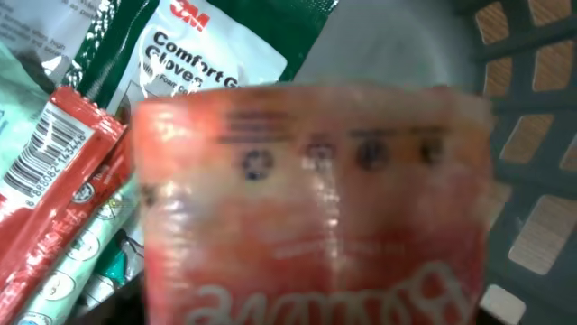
<question>Please estimate how far the blurry red plastic pouch near (315, 208) lies from the white-and-green glove packet near (207, 54).</question>
<answer>105 mm.</answer>
<question>How far away does the blurry red plastic pouch near (315, 208) sit from the point where this was shot?</question>
<answer>52 mm.</answer>
<question>the camera and the white-and-green glove packet near (207, 54) less than 320 mm apart?</question>
<answer>Yep.</answer>
<question>Given the surface at (255, 276) and the surface at (510, 239), return the one closer to the camera.</question>
<answer>The surface at (255, 276).</answer>
<question>farther from camera: the surface at (556, 130) or the surface at (434, 81)?</question>
<answer>The surface at (434, 81).</answer>
<question>How far back from the lens is the surface at (338, 153)?</question>
<answer>52 mm.</answer>
<question>Check: the surface at (299, 13) nearer than 60 mm to camera?</question>
<answer>Nope.</answer>
<question>How far does the camera sit from the surface at (420, 54)?</question>
<answer>155 mm.</answer>
